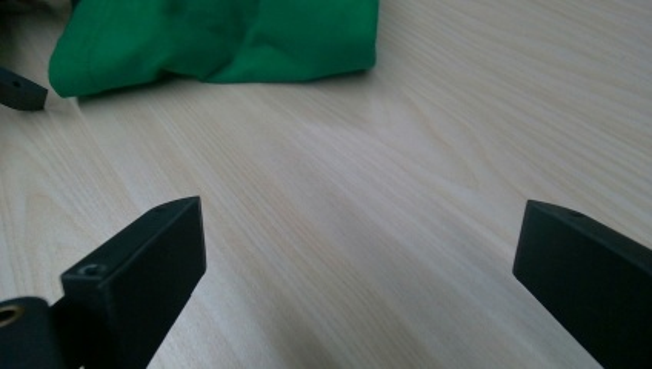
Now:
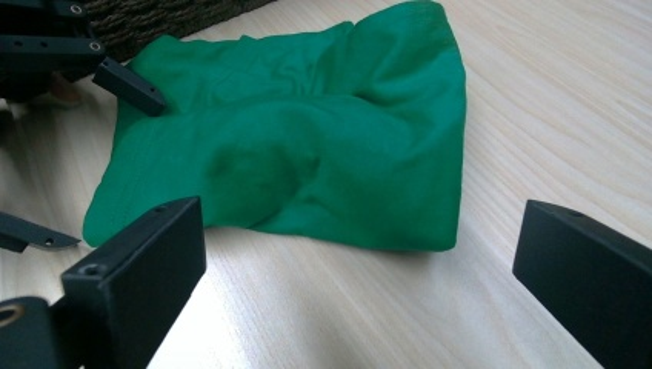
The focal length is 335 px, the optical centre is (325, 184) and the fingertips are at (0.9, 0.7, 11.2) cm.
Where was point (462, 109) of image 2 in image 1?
out of view
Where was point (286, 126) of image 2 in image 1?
out of view
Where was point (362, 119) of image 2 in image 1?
out of view
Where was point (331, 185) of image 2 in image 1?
[272, 15]
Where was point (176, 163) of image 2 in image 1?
[132, 11]
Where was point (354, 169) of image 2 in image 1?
out of view
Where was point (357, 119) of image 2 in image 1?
out of view
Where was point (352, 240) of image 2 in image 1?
[296, 72]
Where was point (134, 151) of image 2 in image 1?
[93, 9]
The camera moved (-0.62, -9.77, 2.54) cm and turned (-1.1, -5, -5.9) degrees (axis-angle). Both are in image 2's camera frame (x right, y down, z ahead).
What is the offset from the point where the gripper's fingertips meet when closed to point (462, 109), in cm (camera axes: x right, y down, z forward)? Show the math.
Same point in image 1: out of view, so can't triangulate
Estimated depth ~ 15.4 cm
Right of the camera = (x - centre x) * depth / focal length = (462 - 325) * 15.4 / 335 = 6.3 cm
Down from the camera = (y - centre y) * depth / focal length = (109 - 184) * 15.4 / 335 = -3.4 cm
From the fingertips = (right, down, depth) - fingertips = (6.3, -3.4, 15.4) - (0.9, 0.7, 11.2) = (5.4, -4.1, 4.2) cm
If I closed now, would that point be between the fingertips? no
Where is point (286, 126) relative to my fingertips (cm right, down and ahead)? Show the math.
Same point in image 1: out of view, so can't triangulate
Estimated depth ~ 15.3 cm
Right of the camera = (x - centre x) * depth / focal length = (286 - 325) * 15.3 / 335 = -1.8 cm
Down from the camera = (y - centre y) * depth / focal length = (126 - 184) * 15.3 / 335 = -2.6 cm
From the fingertips = (right, down, depth) - fingertips = (-1.8, -2.6, 15.3) - (0.9, 0.7, 11.2) = (-2.7, -3.3, 4.1) cm
If I closed now, would that point be between the fingertips? no
